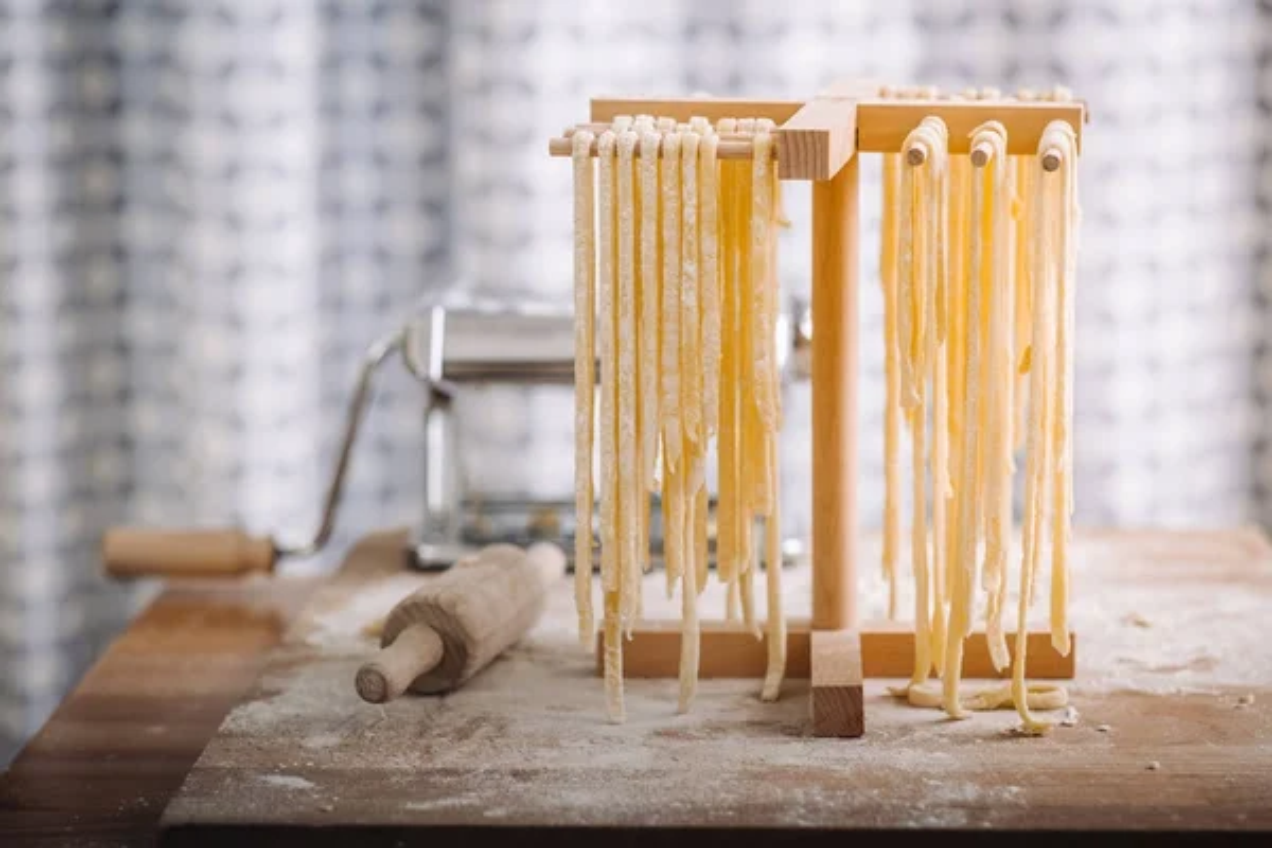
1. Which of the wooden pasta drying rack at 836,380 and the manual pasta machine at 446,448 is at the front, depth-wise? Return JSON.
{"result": "wooden pasta drying rack"}
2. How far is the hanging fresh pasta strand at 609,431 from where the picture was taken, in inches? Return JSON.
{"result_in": 45.3}
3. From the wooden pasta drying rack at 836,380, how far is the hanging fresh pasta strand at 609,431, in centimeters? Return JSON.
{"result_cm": 12.3}
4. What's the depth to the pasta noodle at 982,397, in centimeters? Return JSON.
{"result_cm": 115.9}
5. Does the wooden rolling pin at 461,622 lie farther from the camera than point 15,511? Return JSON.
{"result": false}
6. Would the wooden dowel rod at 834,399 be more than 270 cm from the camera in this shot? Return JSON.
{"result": false}
